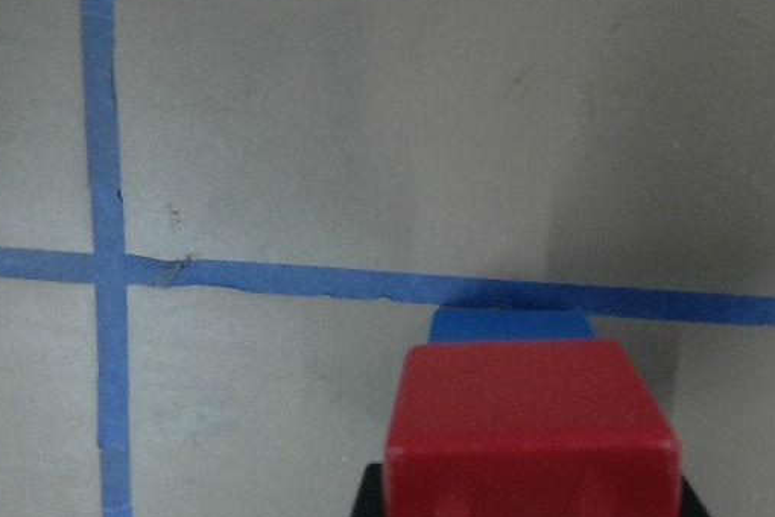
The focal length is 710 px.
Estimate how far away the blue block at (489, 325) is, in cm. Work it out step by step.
Actual size: about 4.8 cm
Edges: (430, 325), (590, 325)
Size in the image = 590 - 430 = 160 px
Depth = focal length * actual size / size in the image = 710 * 4.8 / 160 = 21.3 cm
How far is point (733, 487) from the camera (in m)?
0.237
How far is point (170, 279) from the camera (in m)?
0.224
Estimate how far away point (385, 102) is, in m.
0.211
